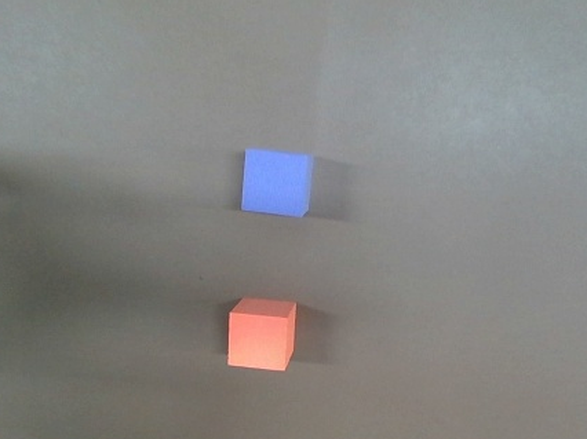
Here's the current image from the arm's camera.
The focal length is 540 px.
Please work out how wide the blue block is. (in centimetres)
6.5

